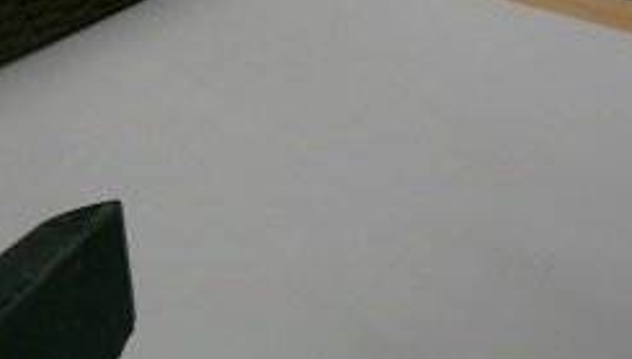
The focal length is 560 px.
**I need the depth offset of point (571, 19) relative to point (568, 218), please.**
Approx. 0.138 m.

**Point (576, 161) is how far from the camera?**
Approx. 0.288 m.

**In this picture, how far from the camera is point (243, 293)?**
Approx. 0.247 m.

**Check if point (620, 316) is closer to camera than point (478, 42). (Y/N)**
Y.

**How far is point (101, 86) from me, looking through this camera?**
Approx. 0.391 m.

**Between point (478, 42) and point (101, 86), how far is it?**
Approx. 0.262 m.

